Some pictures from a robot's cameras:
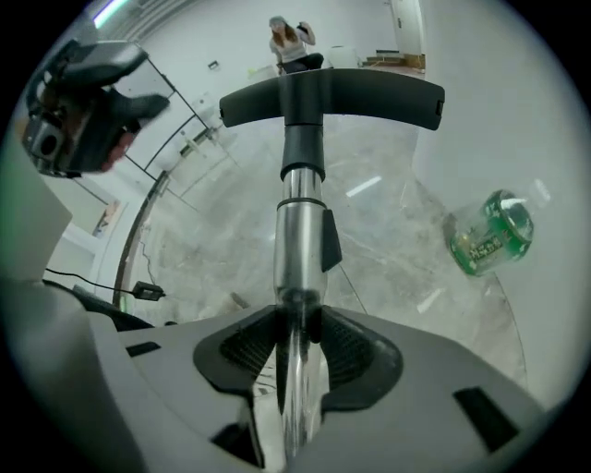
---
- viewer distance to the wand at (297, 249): 0.10 m
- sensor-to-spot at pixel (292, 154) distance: 0.11 m
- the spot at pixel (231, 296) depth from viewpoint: 0.33 m
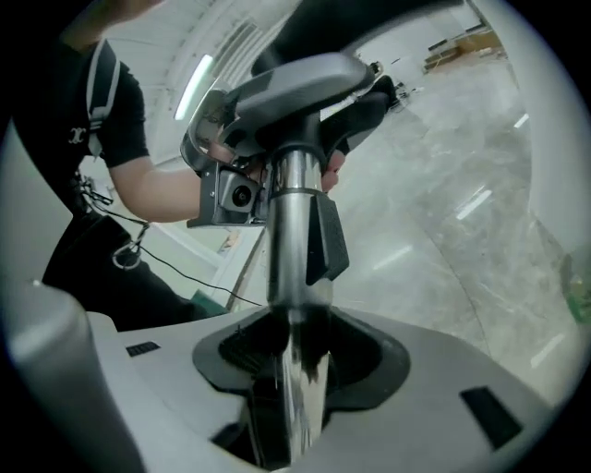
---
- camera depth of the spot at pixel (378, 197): 0.68 m
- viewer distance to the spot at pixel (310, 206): 0.10 m
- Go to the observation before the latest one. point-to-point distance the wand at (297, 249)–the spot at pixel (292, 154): 0.08 m
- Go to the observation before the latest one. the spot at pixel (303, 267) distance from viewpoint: 0.10 m
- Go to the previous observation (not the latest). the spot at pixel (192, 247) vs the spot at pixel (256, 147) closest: The spot at pixel (192, 247)
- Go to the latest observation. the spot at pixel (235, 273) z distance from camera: 2.13 m
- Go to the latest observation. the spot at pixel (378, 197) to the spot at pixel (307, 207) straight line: 0.75 m
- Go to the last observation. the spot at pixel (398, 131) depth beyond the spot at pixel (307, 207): 0.78 m
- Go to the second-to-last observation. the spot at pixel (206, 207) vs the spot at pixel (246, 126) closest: The spot at pixel (206, 207)
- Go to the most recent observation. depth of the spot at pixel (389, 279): 0.40 m
